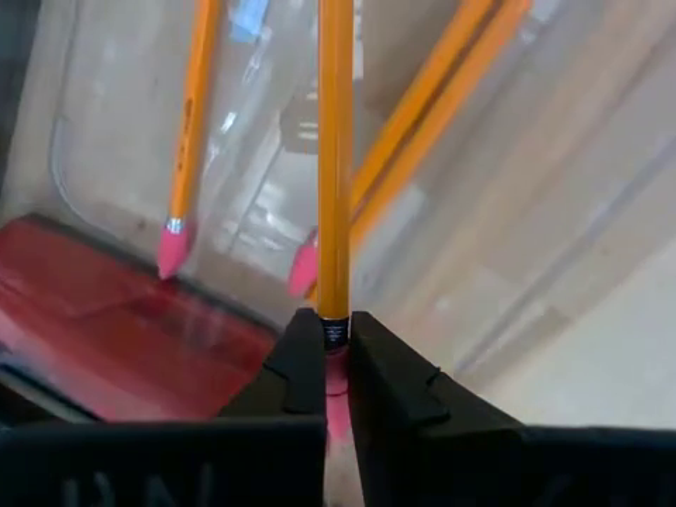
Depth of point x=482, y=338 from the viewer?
Approximately 20.2cm.
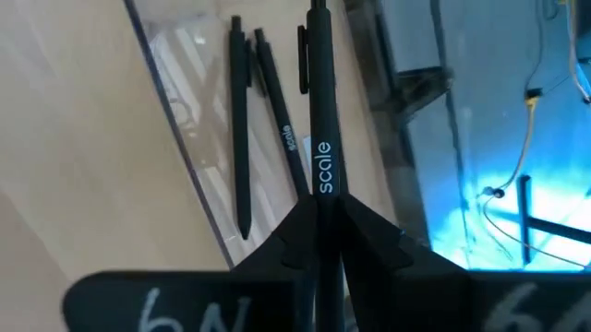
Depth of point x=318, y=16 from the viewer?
Approximately 10.5cm.
